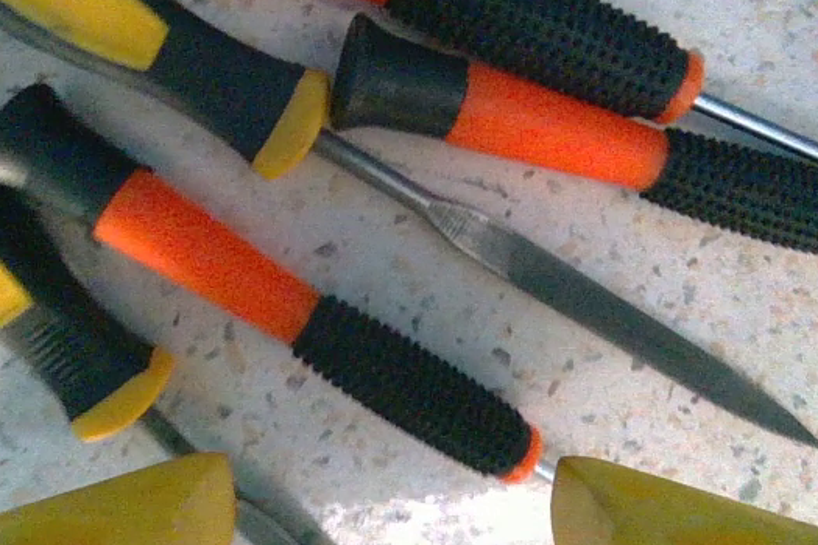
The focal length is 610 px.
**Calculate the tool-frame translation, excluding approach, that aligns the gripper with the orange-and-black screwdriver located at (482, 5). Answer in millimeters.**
11 millimeters to the right, 67 millimeters up

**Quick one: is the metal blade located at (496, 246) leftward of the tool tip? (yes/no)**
no

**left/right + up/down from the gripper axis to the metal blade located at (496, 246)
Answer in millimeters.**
16 millimeters to the right, 31 millimeters up

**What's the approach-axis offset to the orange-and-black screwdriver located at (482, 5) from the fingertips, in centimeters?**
about 1.9 centimeters

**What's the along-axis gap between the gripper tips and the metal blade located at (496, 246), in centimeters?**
about 2.1 centimeters

